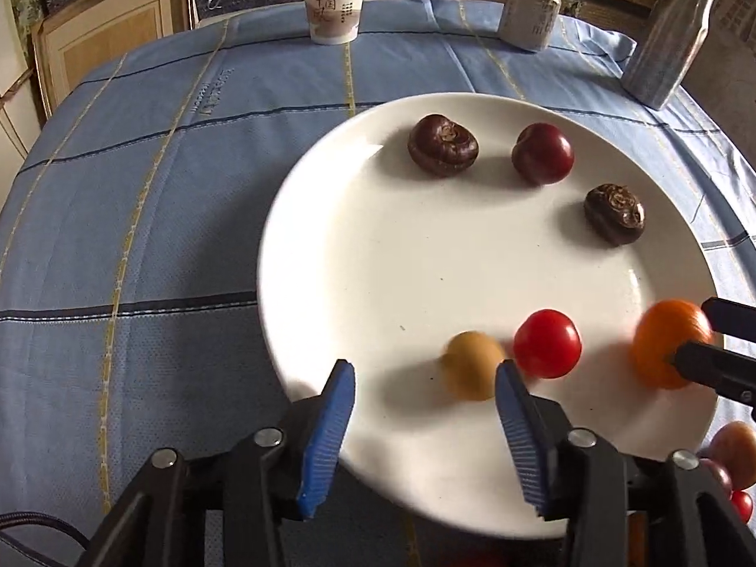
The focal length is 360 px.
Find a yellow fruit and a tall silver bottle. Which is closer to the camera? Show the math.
Yellow fruit: pixel (473, 355), depth ≈ 13.6 cm
Tall silver bottle: pixel (657, 68), depth ≈ 31.4 cm
Compare the depths: 13.6 < 31.4
Closer: yellow fruit
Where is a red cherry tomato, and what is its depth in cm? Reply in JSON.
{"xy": [548, 347], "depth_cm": 14.3}
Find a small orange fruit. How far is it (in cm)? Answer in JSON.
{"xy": [670, 323], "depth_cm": 14.3}
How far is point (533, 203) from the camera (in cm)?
21.8
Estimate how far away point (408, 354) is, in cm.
15.9
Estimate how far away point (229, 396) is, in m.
0.146
